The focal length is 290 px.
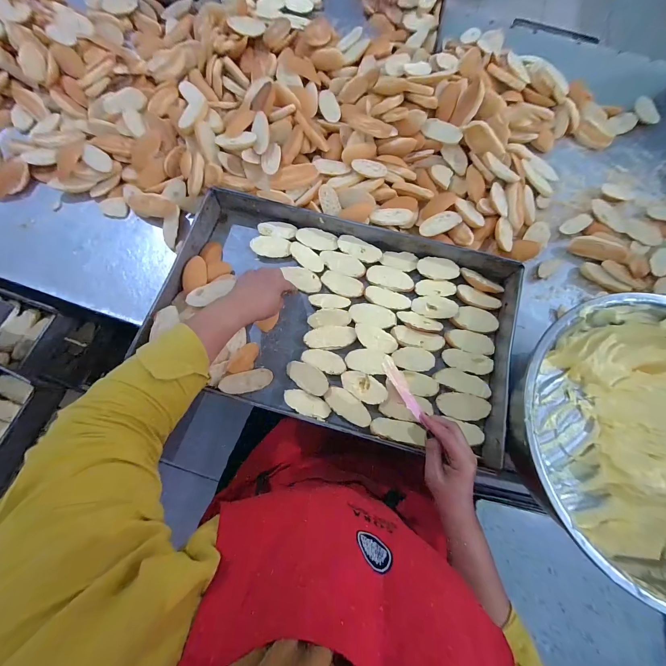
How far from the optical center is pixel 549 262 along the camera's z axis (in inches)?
23.15

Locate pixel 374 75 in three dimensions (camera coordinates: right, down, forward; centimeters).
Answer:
(8.9, -55.1, 62.5)

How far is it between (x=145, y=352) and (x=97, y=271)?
37.0 cm

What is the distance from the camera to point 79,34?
27.36 inches

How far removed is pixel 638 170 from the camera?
68.8 cm

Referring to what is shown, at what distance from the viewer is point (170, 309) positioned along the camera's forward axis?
47.9 cm

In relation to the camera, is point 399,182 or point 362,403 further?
point 399,182

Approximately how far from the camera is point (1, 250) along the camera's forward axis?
60.9 cm

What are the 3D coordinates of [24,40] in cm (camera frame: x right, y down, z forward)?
(-68.8, -65.2, 65.2)

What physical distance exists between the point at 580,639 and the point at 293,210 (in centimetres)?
126.8

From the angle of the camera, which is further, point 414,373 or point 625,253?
point 625,253

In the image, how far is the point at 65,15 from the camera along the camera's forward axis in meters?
0.711

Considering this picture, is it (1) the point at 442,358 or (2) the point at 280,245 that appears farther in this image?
(2) the point at 280,245

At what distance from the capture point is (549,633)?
75.6cm

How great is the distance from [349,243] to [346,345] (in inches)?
8.03

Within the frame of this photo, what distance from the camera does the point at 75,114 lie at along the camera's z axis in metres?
0.642

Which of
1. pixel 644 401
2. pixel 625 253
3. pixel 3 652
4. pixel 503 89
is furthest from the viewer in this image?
pixel 503 89

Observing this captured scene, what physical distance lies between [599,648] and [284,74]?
1.606 meters

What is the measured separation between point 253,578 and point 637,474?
57.6 centimetres

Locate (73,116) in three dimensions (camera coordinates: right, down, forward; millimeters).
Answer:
(-570, -476, 642)

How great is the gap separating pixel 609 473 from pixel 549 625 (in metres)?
0.621

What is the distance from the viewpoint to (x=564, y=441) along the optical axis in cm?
49.7

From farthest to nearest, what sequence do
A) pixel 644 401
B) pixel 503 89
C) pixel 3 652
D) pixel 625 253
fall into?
pixel 503 89, pixel 625 253, pixel 644 401, pixel 3 652
